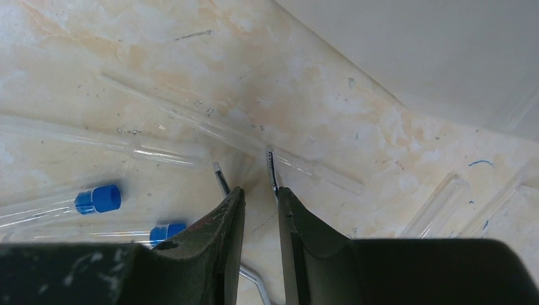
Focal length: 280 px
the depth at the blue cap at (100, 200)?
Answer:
0.13 metres
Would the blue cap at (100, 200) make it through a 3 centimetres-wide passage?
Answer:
yes
